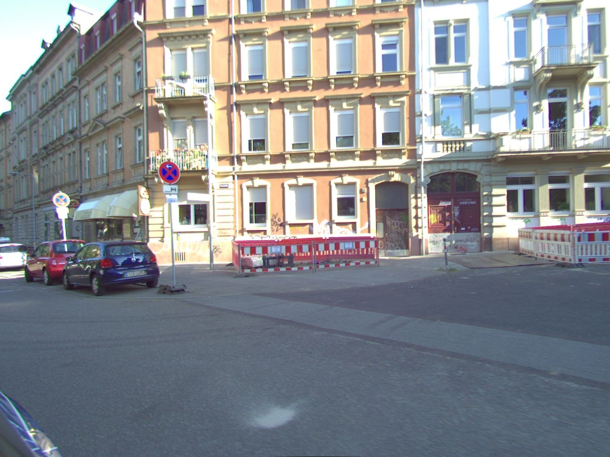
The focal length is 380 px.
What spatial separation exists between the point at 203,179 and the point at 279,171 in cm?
362

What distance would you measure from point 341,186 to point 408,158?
3.41 meters

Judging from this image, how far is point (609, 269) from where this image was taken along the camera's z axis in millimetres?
10249

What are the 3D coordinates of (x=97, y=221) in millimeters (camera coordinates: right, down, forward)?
(-13333, -420, 25107)

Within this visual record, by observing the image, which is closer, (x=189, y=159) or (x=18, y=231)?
(x=189, y=159)

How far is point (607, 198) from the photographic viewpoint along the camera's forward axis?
17236 mm

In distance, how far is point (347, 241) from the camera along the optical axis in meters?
16.5

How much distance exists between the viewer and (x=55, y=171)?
3165 cm

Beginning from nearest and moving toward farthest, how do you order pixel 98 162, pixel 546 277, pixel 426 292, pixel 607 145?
1. pixel 426 292
2. pixel 546 277
3. pixel 607 145
4. pixel 98 162

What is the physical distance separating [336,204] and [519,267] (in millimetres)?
8664

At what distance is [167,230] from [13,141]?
107 feet

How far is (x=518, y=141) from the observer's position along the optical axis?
16974 mm

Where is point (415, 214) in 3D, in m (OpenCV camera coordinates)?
(5.22, -0.63, 17.69)

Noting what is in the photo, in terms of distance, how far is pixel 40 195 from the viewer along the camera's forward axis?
33.6 m

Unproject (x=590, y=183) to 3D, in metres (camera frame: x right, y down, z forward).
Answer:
(12.94, -1.97, 16.72)

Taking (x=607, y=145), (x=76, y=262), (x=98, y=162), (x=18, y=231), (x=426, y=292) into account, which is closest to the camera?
(x=426, y=292)

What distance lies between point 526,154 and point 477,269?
7.11 meters

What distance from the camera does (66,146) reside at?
2831 centimetres

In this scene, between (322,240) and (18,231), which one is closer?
(322,240)

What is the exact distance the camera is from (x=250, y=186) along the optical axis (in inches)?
742

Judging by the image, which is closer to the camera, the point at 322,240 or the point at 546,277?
the point at 546,277

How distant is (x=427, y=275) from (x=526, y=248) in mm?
5696

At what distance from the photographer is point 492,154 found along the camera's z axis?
17.1 m
